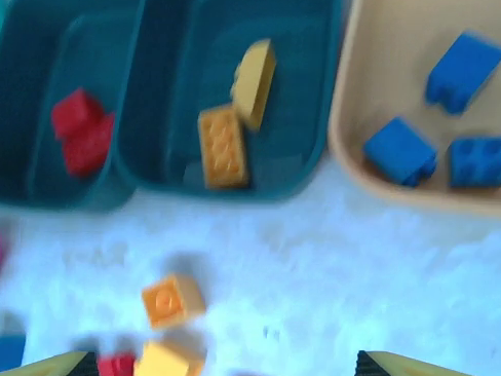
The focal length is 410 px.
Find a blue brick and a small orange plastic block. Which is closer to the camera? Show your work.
Blue brick: at (466, 66), depth ≈ 27.2 cm
Small orange plastic block: at (175, 301), depth ≈ 30.3 cm
Depths: 27.2 < 30.3
Answer: blue brick
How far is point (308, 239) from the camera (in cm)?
31.8
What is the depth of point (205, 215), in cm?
35.2
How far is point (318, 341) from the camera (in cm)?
30.0
